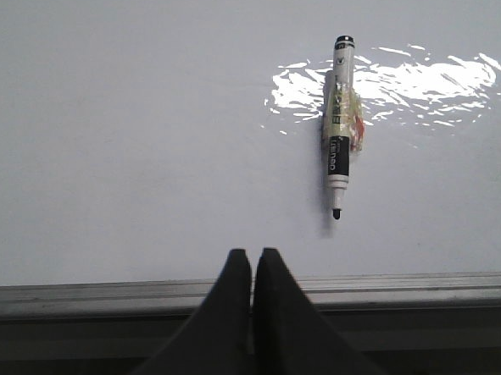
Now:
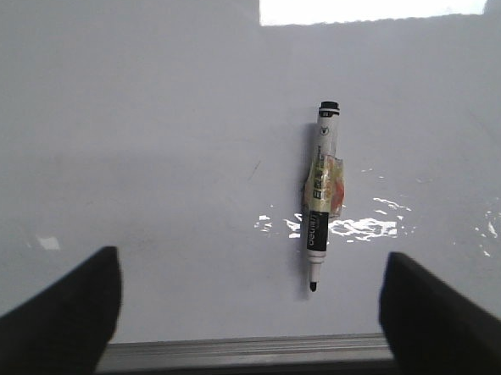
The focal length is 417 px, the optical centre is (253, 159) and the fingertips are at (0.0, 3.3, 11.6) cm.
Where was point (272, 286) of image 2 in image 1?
[293, 223]
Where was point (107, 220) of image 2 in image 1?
[123, 158]
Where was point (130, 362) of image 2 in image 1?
[137, 301]
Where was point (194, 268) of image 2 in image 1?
[210, 205]
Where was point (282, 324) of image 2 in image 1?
[305, 263]
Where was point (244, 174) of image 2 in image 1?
[260, 115]
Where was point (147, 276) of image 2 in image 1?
[162, 212]
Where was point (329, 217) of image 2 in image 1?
[350, 144]
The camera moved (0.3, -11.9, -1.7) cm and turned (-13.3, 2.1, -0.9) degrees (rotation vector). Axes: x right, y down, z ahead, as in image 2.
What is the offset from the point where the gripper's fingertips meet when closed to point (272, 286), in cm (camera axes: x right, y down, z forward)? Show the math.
In image 1: (293, 223)
Lens distortion: small
With the camera's turn undone = (293, 223) rotated by (13.3, -2.1, 0.9) degrees = (277, 126)
Disparity in y = 126 - 286 = -160 px
Pixels from centre = 126 - 159 = -33 px
Depth = (focal length * move down - pixels from centre * move ahead) / disparity = (417 * (-11.9) - (-33) * (-1.7)) / (-160) = (-4962.3 - 56.1) / (-160) = -5018.4 / (-160) = 31.4 cm
Right of the camera = (x - centre x) * depth / focal length = (272 - 253) * 31.4 / 417 = 1.4 cm
Down from the camera = (y - centre y) * depth / focal length = (286 - 159) * 31.4 / 417 = 9.6 cm
Offset = (right, down, depth) - fingertips = (1.4, 9.6, 31.4) - (0.0, 3.3, 11.6) = (1.4, 6.3, 19.8) cm
Between the fingers? no
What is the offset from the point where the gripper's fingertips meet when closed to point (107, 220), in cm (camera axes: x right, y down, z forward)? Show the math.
In image 1: (123, 158)
Lens distortion: small
With the camera's turn undone = (123, 158) rotated by (13.3, -2.1, 0.9) degrees = (103, 56)
Disparity in y = 56 - 220 = -164 px
Pixels from centre = 56 - 159 = -103 px
Depth = (focal length * move down - pixels from centre * move ahead) / disparity = (417 * (-11.9) - (-103) * (-1.7)) / (-164) = (-4962.3 - 175.1) / (-164) = -5137.4 / (-164) = 31.3 cm
Right of the camera = (x - centre x) * depth / focal length = (107 - 253) * 31.3 / 417 = -11.0 cm
Down from the camera = (y - centre y) * depth / focal length = (220 - 159) * 31.3 / 417 = 4.6 cm
Offset = (right, down, depth) - fingertips = (-11.0, 4.6, 31.3) - (0.0, 3.3, 11.6) = (-11.0, 1.3, 19.7) cm
Between the fingers? no
